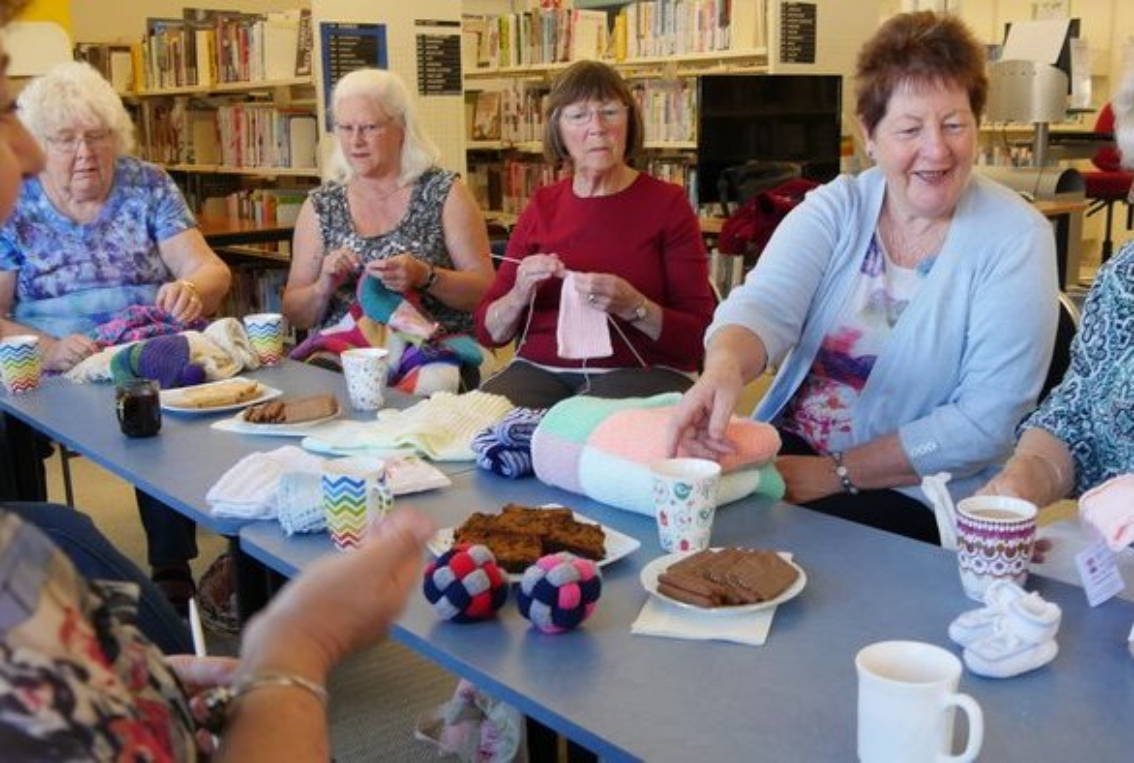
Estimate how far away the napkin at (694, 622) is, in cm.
123.0
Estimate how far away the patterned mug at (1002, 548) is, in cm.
126.2
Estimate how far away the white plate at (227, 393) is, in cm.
224.4
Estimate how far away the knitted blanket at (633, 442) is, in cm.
164.6
